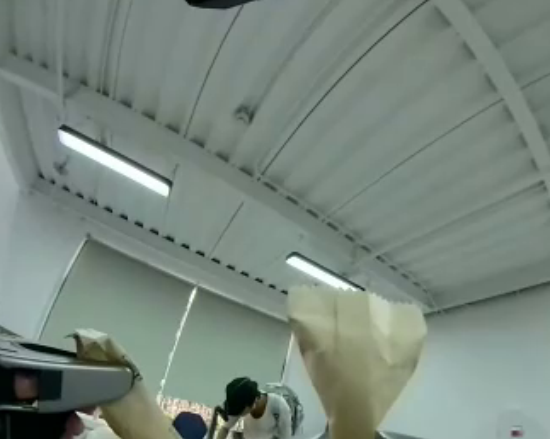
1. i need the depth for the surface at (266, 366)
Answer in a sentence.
The surface at (266, 366) sits 364.0 centimeters from the camera.
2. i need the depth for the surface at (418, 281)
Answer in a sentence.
In camera coordinates, the surface at (418, 281) has a depth of 279.2 centimeters.
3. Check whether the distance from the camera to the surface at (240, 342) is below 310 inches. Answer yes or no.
Yes
